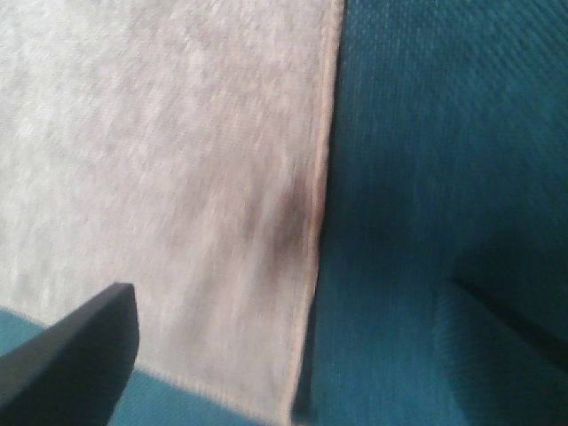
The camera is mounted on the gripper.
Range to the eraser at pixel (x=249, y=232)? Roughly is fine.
I can't answer that: there isn't an eraser in the photo.
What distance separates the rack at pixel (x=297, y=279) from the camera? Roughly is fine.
I don't see the rack anywhere in the frame.
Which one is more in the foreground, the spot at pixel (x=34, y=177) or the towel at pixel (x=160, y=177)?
The nearer one is the towel at pixel (x=160, y=177).
